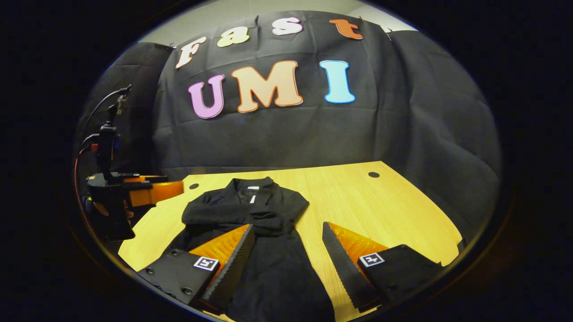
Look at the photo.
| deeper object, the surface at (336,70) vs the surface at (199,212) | surface at (336,70) |
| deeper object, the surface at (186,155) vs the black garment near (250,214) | surface at (186,155) |
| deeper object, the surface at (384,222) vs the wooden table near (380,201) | wooden table near (380,201) |
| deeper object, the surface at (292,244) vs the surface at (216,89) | surface at (216,89) |
